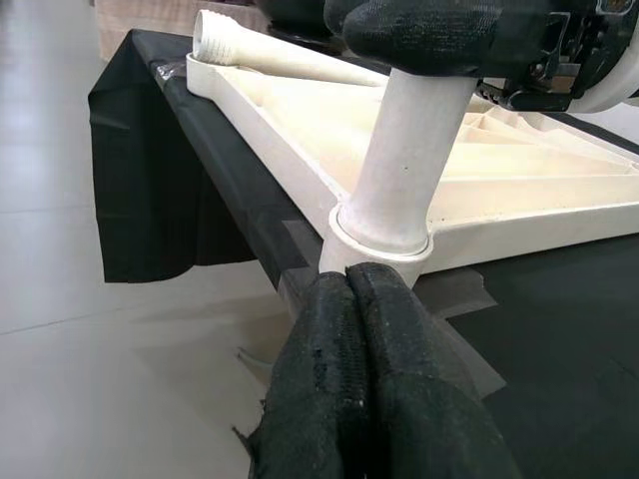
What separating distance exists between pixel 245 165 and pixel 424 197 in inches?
7.71

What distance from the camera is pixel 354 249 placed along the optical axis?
0.595 feet

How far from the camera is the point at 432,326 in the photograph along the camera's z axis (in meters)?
0.072

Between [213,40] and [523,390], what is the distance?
0.409 m

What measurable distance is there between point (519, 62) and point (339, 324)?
0.128 m

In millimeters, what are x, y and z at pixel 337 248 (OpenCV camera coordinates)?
(6, 3, 189)

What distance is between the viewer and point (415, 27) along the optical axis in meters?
0.133

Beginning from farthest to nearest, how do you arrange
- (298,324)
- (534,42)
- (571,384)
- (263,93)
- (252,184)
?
(263,93), (252,184), (571,384), (534,42), (298,324)

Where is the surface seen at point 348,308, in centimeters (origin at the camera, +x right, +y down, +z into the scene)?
(0.4, 1.2, 7.5)

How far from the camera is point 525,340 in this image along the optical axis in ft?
0.752

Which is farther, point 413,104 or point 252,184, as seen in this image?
point 252,184

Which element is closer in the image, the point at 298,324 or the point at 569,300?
the point at 298,324

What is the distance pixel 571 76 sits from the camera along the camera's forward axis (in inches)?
6.32

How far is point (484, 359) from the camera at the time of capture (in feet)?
0.690

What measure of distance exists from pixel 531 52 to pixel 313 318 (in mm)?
131

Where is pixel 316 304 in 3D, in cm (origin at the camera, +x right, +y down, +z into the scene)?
(-0.2, 1.2, 7.7)

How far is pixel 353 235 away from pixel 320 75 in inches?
13.97

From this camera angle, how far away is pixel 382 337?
66mm

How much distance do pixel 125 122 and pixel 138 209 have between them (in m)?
0.180

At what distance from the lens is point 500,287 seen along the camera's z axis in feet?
0.853

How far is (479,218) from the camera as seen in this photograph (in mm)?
238

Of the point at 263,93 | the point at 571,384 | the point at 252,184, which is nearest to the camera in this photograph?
the point at 571,384

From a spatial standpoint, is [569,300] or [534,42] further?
[569,300]
